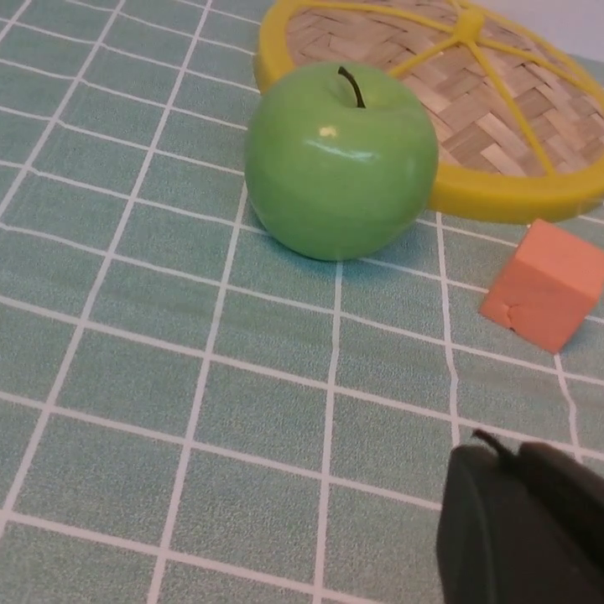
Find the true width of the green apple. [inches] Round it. 3 inches
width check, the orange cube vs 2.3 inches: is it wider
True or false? false
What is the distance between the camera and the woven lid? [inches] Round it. 16 inches
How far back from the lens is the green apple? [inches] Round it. 11 inches
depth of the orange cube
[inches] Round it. 12 inches
